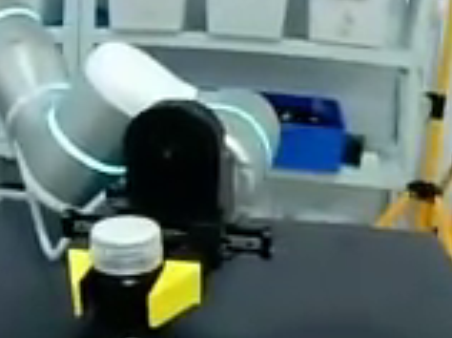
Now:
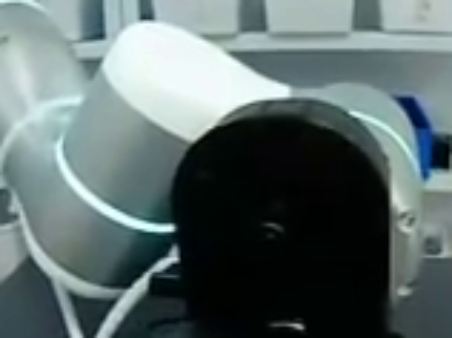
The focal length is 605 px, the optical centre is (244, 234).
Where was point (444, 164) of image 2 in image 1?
[355, 161]
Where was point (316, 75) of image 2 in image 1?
[246, 74]
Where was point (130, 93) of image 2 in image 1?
[100, 87]
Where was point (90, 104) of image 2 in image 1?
[74, 92]
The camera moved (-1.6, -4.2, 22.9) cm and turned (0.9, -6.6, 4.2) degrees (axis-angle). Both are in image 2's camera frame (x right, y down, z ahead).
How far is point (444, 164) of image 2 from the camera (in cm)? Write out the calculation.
In image 1: (355, 161)
Lens distortion: too large to triangulate
Estimated depth: about 177.8 cm
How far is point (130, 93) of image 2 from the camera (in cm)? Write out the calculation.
In image 1: (100, 87)
Lens distortion: too large to triangulate
Estimated depth: about 31.8 cm
